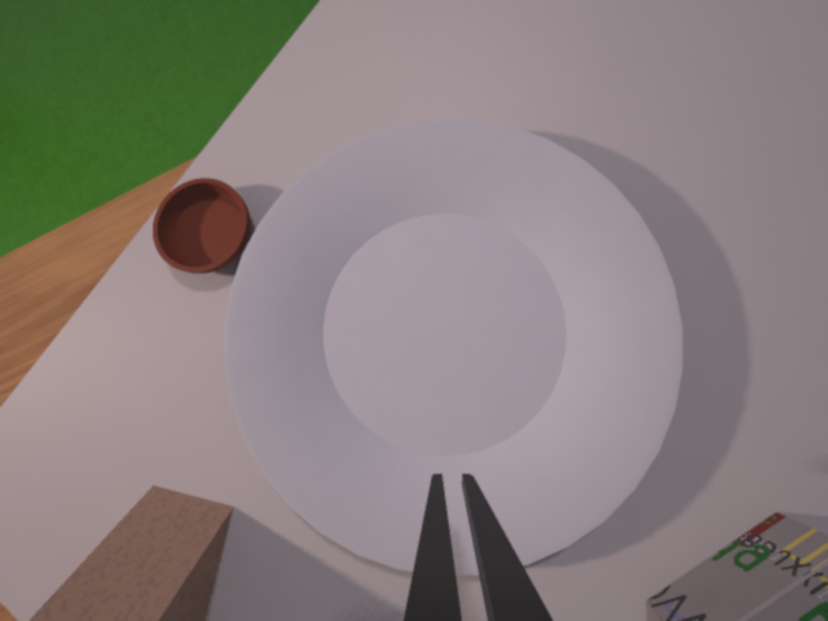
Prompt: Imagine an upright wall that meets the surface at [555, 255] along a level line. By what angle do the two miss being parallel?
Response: 69 degrees.

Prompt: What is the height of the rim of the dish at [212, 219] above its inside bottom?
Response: 0.9cm.

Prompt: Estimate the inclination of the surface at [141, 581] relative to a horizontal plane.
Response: 53 degrees.

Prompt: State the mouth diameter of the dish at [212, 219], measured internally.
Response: 4.6cm.

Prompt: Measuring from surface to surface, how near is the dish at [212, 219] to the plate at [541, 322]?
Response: 0.8cm.

